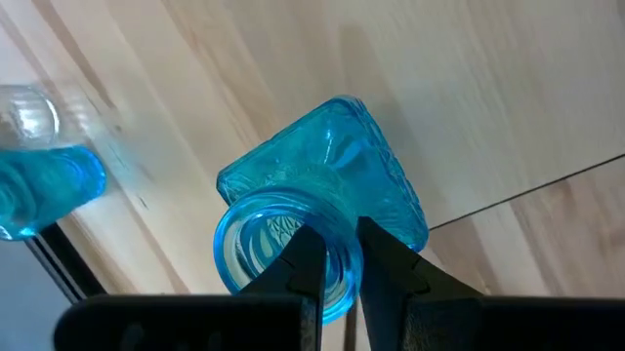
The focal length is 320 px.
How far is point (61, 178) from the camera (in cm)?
26.1
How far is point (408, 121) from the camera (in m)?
0.203
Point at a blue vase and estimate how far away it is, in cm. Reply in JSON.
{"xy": [53, 179], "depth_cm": 25.4}
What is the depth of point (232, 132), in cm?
27.1
